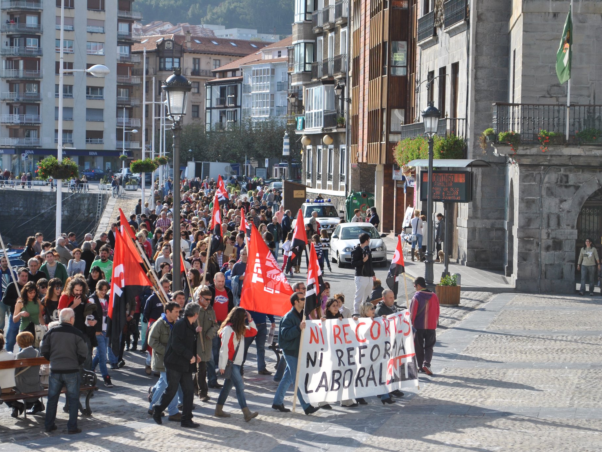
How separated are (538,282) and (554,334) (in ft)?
22.5

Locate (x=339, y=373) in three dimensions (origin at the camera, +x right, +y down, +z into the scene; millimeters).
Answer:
(498, 1905, 11752)

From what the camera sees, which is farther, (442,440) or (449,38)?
(449,38)

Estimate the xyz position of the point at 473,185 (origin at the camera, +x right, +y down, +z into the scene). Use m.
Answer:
(5.39, -1.28, 28.57)

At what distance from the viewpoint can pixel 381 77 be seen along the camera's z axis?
4319cm

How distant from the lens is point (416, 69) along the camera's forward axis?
3755 centimetres

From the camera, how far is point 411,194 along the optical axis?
1577 inches

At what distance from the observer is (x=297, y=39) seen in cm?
6144

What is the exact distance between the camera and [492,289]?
78.9ft

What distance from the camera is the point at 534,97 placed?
24.8m

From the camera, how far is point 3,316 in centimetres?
1500

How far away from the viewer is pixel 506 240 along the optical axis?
26.3 m

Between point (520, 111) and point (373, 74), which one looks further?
point (373, 74)

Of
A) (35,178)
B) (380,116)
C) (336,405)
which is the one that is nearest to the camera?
(336,405)

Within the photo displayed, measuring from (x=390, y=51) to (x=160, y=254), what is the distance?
26.0 m

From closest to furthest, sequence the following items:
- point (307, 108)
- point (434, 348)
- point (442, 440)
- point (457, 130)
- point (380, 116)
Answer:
point (442, 440), point (434, 348), point (457, 130), point (380, 116), point (307, 108)

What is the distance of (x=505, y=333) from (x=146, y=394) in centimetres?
780

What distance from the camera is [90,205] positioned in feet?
218

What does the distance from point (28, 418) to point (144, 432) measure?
1.71 m

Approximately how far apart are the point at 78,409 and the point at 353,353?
3558mm

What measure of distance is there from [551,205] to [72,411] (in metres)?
16.5

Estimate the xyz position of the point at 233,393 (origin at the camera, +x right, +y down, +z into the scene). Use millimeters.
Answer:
(-960, 2372, 12901)

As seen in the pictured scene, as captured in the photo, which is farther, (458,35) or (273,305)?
(458,35)
